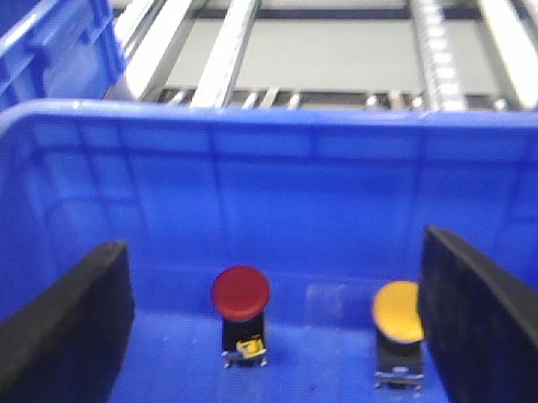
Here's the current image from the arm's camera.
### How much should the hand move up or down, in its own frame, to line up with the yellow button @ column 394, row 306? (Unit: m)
Down 0.150 meters.

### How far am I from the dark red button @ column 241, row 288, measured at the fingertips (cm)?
25.1 centimeters.

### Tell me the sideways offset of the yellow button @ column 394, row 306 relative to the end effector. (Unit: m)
Right 0.077 meters.

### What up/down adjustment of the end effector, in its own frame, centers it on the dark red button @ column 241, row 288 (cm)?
Down 15.3 centimeters.

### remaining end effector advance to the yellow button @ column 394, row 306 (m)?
0.177 meters.

